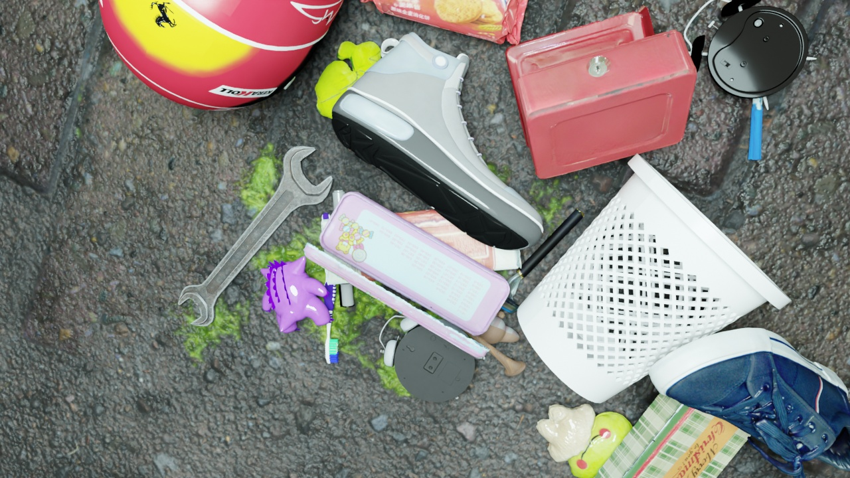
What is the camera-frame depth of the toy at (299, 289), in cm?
72.3
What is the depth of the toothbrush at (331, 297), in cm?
73.9
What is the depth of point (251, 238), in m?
0.74
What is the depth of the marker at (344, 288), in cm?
72.9
